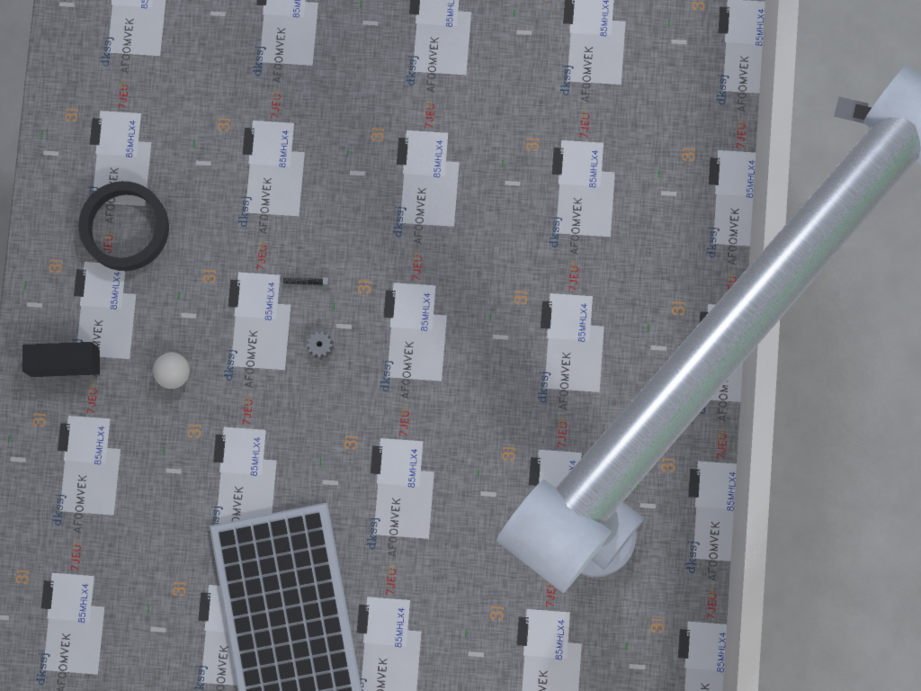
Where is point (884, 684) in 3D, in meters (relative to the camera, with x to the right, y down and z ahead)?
(0.556, 0.444, 3.203)

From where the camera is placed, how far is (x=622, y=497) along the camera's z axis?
2061mm

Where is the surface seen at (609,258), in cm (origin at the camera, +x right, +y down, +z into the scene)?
(16.3, -9.5, 268.2)

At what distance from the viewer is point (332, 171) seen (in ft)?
8.906

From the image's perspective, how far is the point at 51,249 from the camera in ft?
8.915

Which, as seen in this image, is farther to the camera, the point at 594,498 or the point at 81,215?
the point at 81,215

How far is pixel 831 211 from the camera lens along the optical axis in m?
2.143

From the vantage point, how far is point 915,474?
3245mm

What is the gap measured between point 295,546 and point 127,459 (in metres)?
0.213

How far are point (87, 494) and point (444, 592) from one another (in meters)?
0.406

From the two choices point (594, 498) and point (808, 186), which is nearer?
point (594, 498)

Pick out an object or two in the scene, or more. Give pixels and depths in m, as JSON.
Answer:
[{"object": "bolt", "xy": [308, 281], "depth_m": 2.686}]

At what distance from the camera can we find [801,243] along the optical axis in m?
2.132

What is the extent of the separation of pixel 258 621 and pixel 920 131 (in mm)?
909

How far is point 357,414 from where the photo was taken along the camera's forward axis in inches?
105.10

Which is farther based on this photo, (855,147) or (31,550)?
(31,550)

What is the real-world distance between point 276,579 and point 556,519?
672mm

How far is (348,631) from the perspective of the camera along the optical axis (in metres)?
2.619
